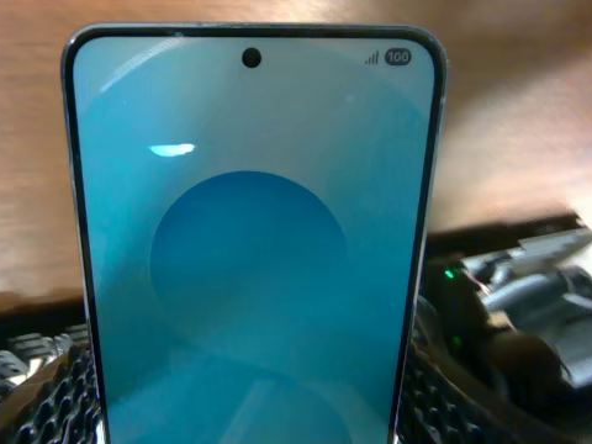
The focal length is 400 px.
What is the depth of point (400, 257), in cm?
8.0
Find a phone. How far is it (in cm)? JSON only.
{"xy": [254, 128], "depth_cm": 7.3}
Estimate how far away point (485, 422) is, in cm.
6.2
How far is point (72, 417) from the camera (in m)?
0.082
